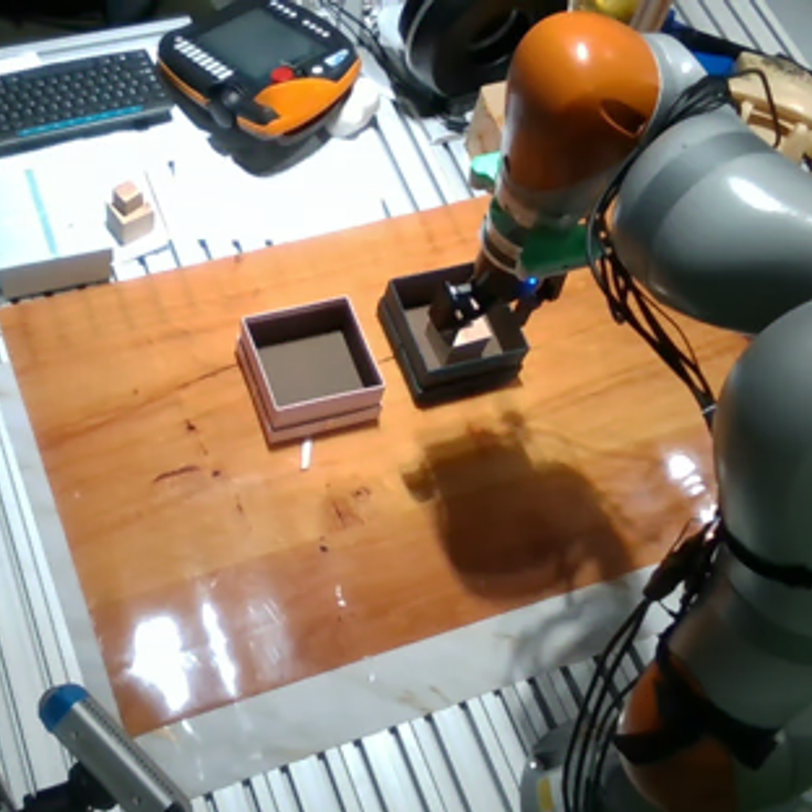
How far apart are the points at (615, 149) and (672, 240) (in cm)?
18.0
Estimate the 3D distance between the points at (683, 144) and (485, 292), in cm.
39.5
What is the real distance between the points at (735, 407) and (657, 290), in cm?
17.0
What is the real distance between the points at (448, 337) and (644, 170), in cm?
45.4
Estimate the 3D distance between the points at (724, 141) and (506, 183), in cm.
26.7
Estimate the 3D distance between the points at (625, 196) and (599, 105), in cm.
11.2
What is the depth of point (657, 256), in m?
0.86
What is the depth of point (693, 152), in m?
0.85
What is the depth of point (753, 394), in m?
0.73
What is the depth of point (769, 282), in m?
0.82
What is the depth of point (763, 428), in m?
0.72
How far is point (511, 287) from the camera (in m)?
1.21
